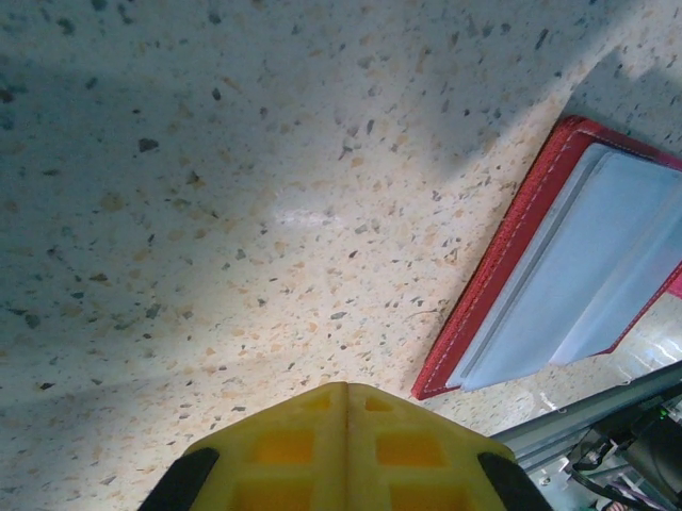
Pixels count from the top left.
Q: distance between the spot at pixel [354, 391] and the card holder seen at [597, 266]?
Close to 11.6 cm.
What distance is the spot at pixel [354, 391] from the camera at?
8.5 cm from the camera.
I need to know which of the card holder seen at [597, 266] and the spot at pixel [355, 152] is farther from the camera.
The card holder seen at [597, 266], I'd say.
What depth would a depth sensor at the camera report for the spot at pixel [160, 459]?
11.2 cm.
